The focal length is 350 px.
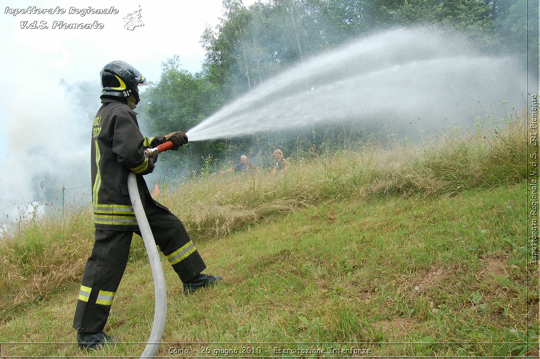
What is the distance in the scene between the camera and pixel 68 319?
3498 mm

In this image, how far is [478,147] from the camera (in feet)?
17.0

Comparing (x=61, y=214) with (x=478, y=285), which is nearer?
(x=478, y=285)

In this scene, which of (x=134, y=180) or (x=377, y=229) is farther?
(x=377, y=229)

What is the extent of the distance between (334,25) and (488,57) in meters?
8.67

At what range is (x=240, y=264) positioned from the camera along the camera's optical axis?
153 inches

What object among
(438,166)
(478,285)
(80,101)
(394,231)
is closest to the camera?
(478,285)

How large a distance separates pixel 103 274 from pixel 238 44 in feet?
73.2

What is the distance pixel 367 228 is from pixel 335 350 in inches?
85.7

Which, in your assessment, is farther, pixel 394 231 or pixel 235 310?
pixel 394 231

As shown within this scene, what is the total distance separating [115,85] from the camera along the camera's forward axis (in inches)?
127

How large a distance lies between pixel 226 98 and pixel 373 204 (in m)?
20.3

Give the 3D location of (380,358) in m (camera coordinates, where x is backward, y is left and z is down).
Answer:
(-1.97, -0.63, 1.01)

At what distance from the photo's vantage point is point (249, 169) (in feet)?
24.1

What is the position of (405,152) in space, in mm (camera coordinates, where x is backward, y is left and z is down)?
(-6027, -2341, -465)

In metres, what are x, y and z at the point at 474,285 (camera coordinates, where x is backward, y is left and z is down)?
(-2.36, -1.39, 0.72)

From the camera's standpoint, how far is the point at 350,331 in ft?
7.20

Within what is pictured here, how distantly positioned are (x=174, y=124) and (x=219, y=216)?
18.8 metres

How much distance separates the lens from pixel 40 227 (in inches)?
205

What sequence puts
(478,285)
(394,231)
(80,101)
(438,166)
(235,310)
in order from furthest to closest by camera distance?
1. (80,101)
2. (438,166)
3. (394,231)
4. (235,310)
5. (478,285)

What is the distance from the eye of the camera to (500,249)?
2.66 metres

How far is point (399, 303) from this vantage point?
8.00ft

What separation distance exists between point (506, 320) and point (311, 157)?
5829mm
